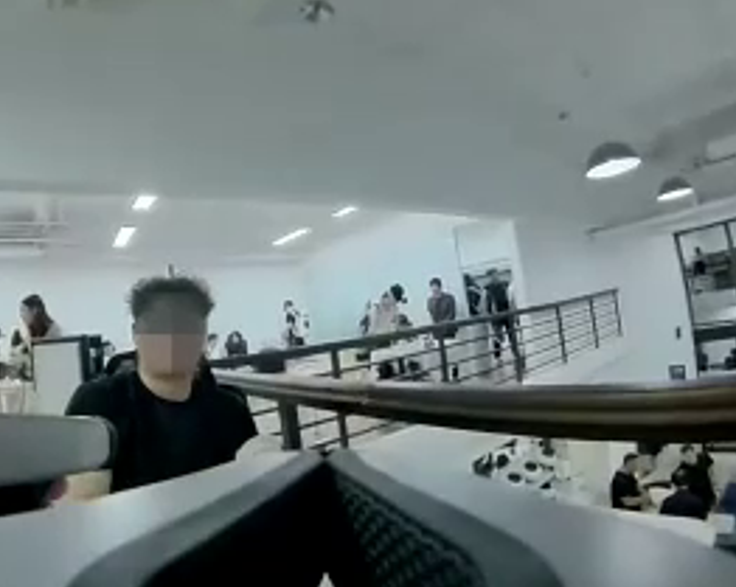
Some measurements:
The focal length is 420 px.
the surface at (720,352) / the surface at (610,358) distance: 6ft
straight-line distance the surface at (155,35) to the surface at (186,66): 1ft
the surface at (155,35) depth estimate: 8ft
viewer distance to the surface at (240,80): 9ft
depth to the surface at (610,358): 20ft
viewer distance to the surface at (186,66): 8ft
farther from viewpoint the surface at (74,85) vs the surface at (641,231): the surface at (641,231)
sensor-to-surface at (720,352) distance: 19ft
